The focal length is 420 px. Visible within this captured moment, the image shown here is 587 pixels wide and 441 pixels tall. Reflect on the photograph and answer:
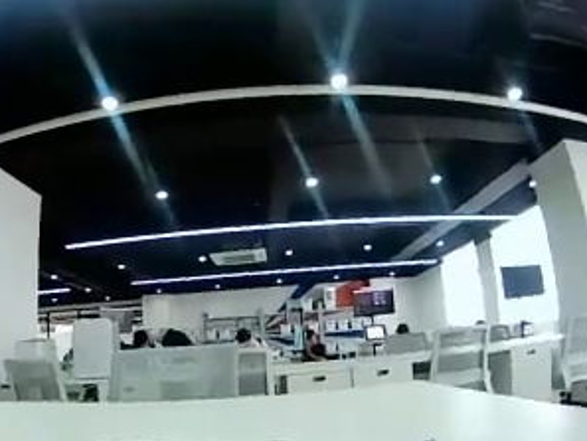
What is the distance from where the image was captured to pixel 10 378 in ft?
6.86

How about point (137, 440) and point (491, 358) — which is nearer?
point (137, 440)

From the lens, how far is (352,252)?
572.0 cm

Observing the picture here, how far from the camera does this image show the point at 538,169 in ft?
13.20

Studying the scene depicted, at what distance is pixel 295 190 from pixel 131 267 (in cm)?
245.1

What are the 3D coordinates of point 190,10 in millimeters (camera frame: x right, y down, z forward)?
(-582, -1392, 2417)

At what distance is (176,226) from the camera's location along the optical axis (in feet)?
17.20

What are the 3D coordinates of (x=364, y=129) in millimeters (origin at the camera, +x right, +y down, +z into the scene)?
(705, -888, 3953)

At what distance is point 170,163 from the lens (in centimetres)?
410.1

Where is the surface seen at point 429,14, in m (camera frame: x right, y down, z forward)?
(1.022, -1.482, 2.613)

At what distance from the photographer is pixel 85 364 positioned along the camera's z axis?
2.29 metres

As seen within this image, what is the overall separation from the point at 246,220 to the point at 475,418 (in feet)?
16.78

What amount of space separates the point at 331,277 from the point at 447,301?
6.122ft

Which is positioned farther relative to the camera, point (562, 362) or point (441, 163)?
point (441, 163)

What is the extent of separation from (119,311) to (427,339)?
3762mm

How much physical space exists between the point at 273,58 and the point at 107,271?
3623mm

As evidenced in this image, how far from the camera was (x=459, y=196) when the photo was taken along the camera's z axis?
5574 millimetres

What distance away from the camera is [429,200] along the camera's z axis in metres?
5.63

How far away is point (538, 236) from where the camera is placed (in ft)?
18.30

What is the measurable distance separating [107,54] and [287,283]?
12.081 feet

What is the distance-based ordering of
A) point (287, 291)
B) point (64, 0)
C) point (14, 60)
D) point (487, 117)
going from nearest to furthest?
point (64, 0) < point (14, 60) < point (487, 117) < point (287, 291)

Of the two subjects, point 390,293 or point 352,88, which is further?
point 390,293

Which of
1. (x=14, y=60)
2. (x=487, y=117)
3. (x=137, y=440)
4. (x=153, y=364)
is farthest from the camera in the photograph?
(x=487, y=117)
